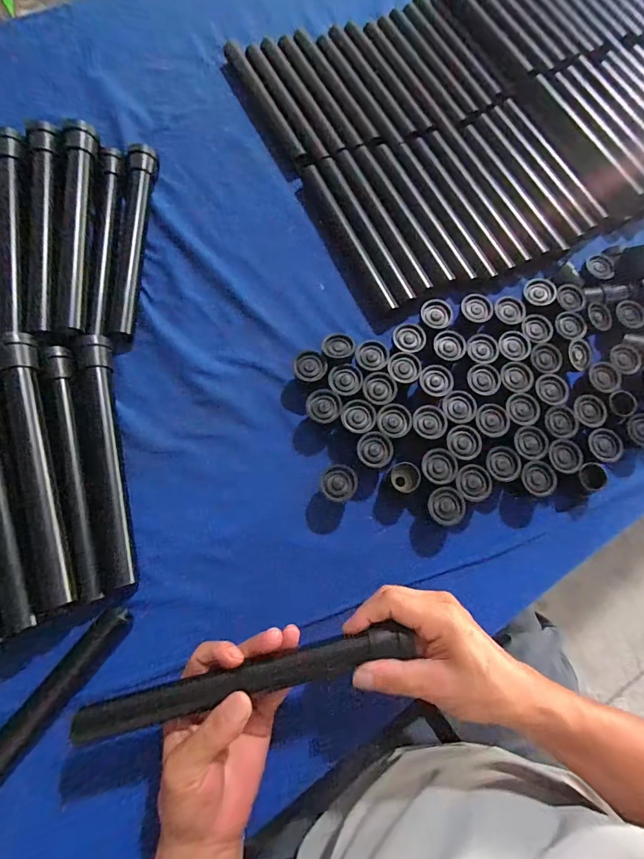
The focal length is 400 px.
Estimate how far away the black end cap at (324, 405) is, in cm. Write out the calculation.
Opposite edges: (305, 406), (342, 406)
Real size ~ 3.9 cm
Size in pixels = 342 - 305 = 37 px
Distance = focal length * real size / size in pixels = 400 * 3.9 / 37 = 42.2 cm
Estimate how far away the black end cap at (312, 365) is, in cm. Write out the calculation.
Opposite edges: (293, 367), (328, 367)
Real size ~ 3.8 cm
Size in pixels = 328 - 293 = 35 px
Distance = focal length * real size / size in pixels = 400 * 3.8 / 35 = 43.4 cm
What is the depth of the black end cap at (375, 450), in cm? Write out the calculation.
Opposite edges: (356, 450), (394, 450)
Real size ~ 3.9 cm
Size in pixels = 394 - 356 = 38 px
Distance = focal length * real size / size in pixels = 400 * 3.9 / 38 = 41.1 cm
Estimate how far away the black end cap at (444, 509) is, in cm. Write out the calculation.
Opposite edges: (446, 486), (446, 527)
Real size ~ 4.0 cm
Size in pixels = 527 - 486 = 41 px
Distance = focal length * real size / size in pixels = 400 * 4.0 / 41 = 39.0 cm
